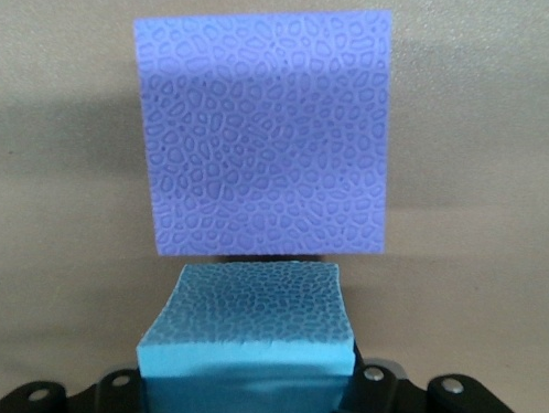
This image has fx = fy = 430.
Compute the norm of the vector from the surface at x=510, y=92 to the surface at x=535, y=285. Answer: 0.082 meters
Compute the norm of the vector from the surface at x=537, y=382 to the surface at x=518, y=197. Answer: 0.089 meters
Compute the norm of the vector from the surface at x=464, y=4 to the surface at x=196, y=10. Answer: 0.098 meters
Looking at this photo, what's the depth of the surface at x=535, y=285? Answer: 0.177 meters
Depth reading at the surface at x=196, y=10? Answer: 0.155 meters
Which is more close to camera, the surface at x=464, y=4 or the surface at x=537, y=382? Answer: the surface at x=464, y=4
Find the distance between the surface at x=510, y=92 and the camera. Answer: 0.156 meters
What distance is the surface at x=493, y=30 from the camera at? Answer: 0.150 meters
